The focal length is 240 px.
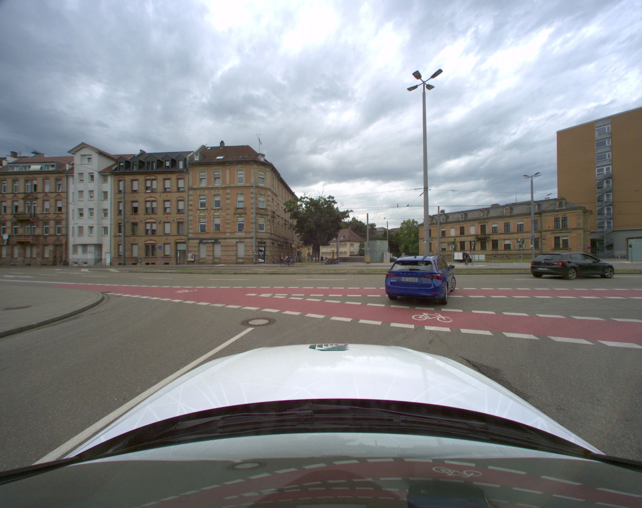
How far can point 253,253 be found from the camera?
35722mm

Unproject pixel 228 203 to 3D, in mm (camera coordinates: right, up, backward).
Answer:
(-14592, 7224, -36041)

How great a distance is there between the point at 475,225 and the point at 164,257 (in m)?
71.8

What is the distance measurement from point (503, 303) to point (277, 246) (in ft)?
124

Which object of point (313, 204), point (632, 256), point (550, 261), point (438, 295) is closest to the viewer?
point (438, 295)

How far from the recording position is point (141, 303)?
824 cm

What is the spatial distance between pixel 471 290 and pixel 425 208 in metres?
9.62

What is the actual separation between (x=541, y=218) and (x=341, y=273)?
2443 inches

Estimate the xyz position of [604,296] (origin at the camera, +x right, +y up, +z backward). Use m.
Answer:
(9.35, -1.45, -8.04)

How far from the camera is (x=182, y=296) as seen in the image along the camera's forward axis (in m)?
9.30

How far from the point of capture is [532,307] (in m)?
6.73

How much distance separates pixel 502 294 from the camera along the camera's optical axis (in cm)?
863

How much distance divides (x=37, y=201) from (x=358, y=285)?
5572 centimetres

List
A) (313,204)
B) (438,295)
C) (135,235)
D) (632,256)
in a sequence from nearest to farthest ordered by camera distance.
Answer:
1. (438,295)
2. (313,204)
3. (135,235)
4. (632,256)

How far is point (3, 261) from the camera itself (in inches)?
1524

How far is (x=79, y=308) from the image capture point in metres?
7.22

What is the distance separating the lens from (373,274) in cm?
1667

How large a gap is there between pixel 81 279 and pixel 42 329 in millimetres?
14587

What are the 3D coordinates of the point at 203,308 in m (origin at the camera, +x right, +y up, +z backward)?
(-3.59, -1.63, -7.09)

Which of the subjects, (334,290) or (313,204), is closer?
(334,290)

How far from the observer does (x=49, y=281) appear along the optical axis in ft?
50.5

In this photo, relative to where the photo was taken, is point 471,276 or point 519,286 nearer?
point 519,286

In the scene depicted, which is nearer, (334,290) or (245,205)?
(334,290)
